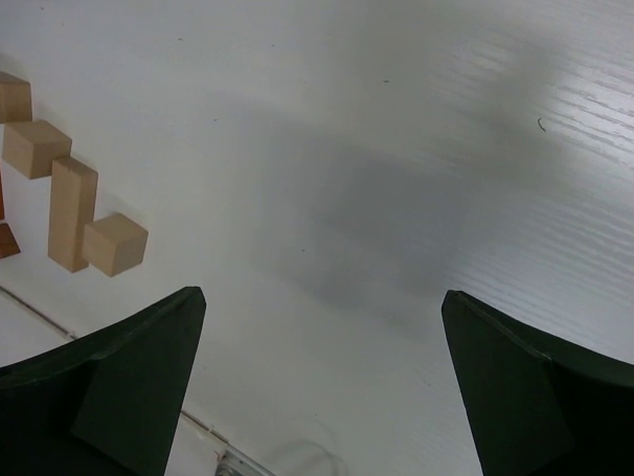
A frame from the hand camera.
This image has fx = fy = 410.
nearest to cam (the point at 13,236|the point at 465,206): the point at 465,206
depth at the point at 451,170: 20 cm
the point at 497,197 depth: 20 cm
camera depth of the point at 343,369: 27 cm
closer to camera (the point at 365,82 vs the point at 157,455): the point at 157,455
